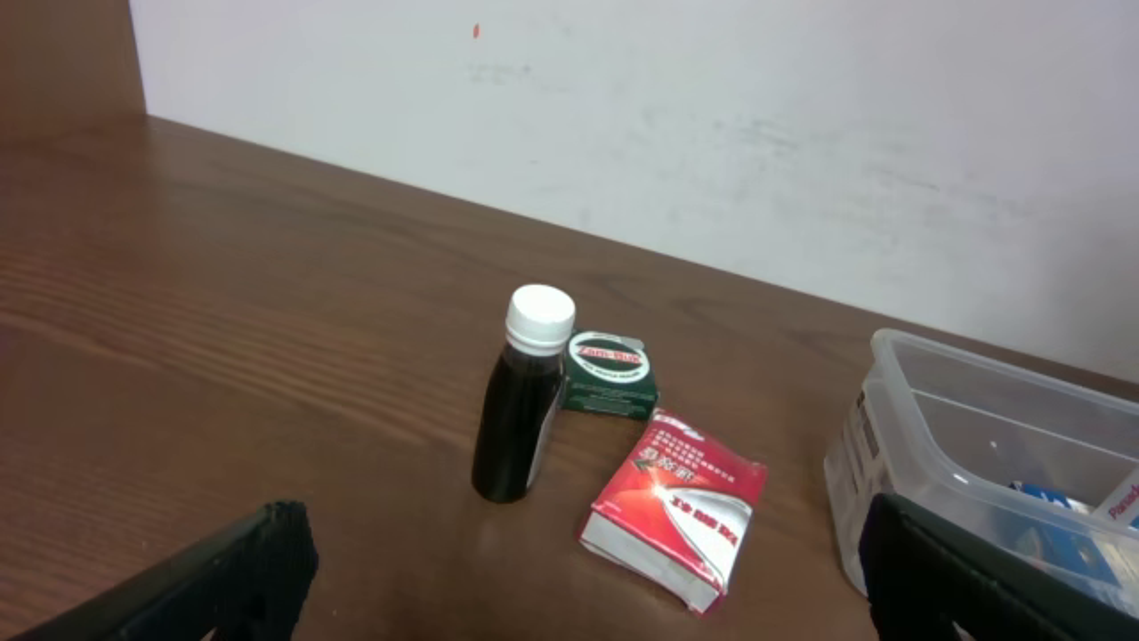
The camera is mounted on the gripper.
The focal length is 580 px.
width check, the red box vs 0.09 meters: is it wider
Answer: no
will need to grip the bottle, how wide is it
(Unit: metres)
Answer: about 0.036 meters
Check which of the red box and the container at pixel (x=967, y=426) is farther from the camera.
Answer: the container
